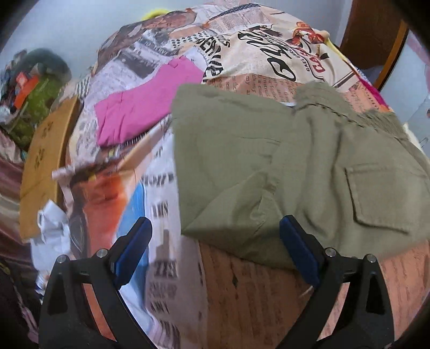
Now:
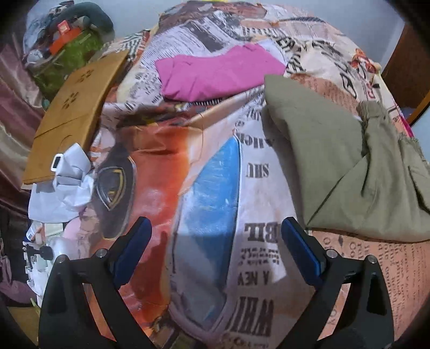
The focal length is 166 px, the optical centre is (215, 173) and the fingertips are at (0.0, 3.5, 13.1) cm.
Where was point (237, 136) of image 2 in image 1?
[142, 180]
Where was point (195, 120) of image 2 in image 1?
[121, 165]
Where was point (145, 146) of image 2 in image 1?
[91, 198]
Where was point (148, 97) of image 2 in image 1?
[87, 150]
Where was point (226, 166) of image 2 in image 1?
[136, 211]
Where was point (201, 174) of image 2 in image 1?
[121, 220]
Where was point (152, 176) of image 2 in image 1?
[99, 224]
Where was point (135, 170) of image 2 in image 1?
[87, 221]
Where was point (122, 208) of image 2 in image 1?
[85, 254]
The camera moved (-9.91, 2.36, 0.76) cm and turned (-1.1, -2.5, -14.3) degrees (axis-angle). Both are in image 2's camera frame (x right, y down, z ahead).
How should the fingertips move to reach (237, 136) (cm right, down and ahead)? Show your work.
Match in image 1: (142, 180)
Lens distortion: small
Corrected for the turn = (142, 180) rotated by (1.1, 2.5, 14.3) degrees = (151, 160)
Disparity in x = 151 − 237 = -86 px
Pixels from centre = 151 − 215 = -64 px
Depth = (focal length × move right − pixels from centre × move ahead) / disparity = (166 × (-9.91) − (-64) × 0.76) / (-86) = (-1645.06 − (-48.64)) / (-86) = -1596.42 / (-86) = 18.6 cm
Right of the camera = (x − centre x) × depth / focal length = (237 − 215) × 18.6 / 166 = 2.5 cm
Down from the camera = (y − centre y) × depth / focal length = (136 − 173) × 18.6 / 166 = -4.1 cm
Offset = (right, down, depth) − fingertips = (2.5, -4.1, 18.6) − (0.0, 3.5, 13.1) = (2.5, -7.6, 5.5) cm
Would closing now pinch that exact spot? no
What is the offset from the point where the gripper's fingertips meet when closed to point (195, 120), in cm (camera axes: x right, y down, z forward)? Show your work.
Match in image 1: (121, 165)
Lens distortion: too large to triangulate
Depth ≈ 22.3 cm
Right of the camera ≈ -2.9 cm
Down from the camera ≈ -7.4 cm
Offset = (right, down, depth) − fingertips = (-2.9, -7.4, 22.3) − (0.0, 3.5, 13.1) = (-2.9, -10.9, 9.2) cm
Would closing now pinch that exact spot? no
